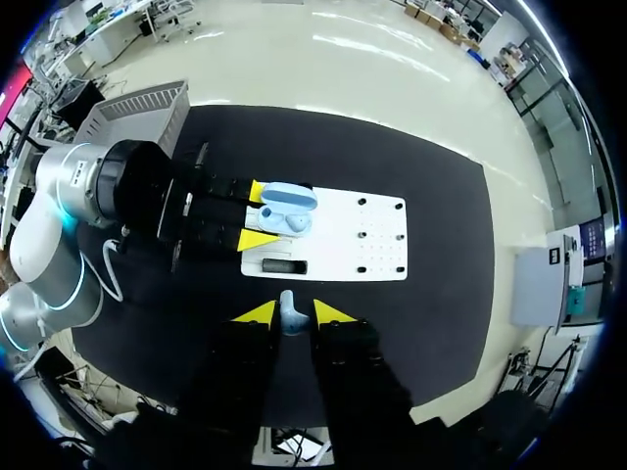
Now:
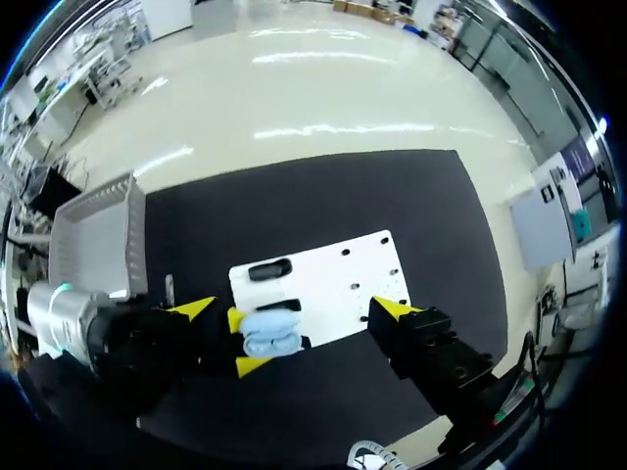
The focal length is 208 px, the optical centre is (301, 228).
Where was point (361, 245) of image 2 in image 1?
[377, 202]
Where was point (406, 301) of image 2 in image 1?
[403, 269]
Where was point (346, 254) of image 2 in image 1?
[362, 203]
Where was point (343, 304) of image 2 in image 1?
[346, 247]
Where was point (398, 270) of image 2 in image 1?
[403, 238]
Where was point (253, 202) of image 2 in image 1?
[291, 134]
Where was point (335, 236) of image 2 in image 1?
[356, 186]
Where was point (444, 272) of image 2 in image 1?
[444, 262]
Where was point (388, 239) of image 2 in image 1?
[402, 206]
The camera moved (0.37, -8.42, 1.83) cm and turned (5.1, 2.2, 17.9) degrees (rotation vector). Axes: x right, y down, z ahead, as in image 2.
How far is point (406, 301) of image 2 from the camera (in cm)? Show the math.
Same point in image 1: (403, 269)
Lens distortion: too large to triangulate
Depth by eye: about 32.1 cm
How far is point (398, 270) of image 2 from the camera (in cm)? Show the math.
Same point in image 1: (403, 238)
Lens distortion: too large to triangulate
Depth by eye: about 33.8 cm
